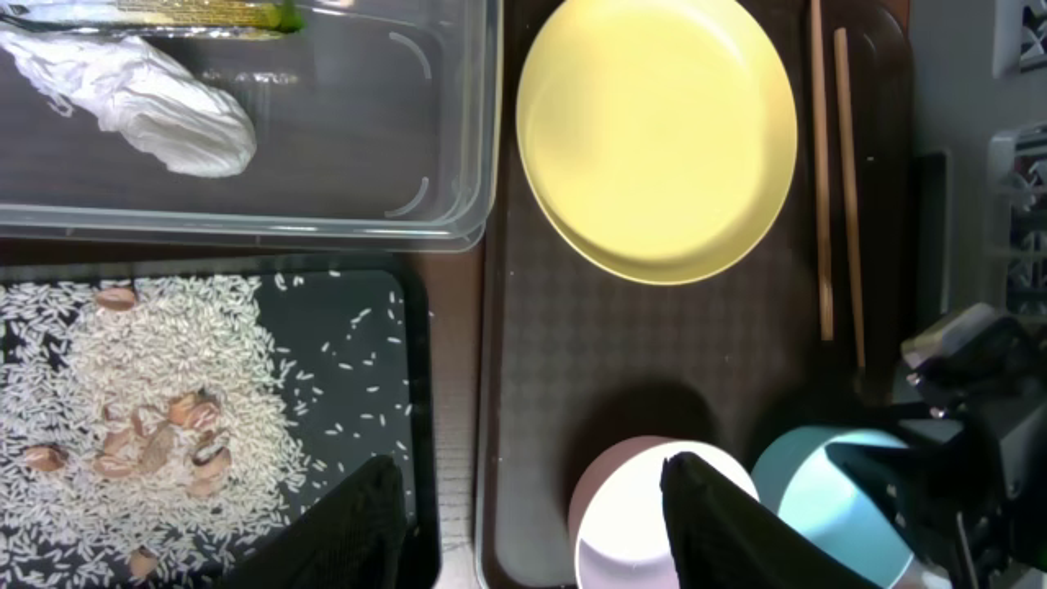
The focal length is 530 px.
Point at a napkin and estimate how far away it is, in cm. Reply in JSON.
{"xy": [144, 107], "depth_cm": 23.9}
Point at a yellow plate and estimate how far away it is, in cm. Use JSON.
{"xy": [660, 134], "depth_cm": 33.5}
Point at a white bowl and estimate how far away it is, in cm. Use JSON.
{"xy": [630, 522], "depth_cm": 34.0}
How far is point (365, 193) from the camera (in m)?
0.29
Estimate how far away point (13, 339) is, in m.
0.25
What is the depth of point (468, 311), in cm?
31.1
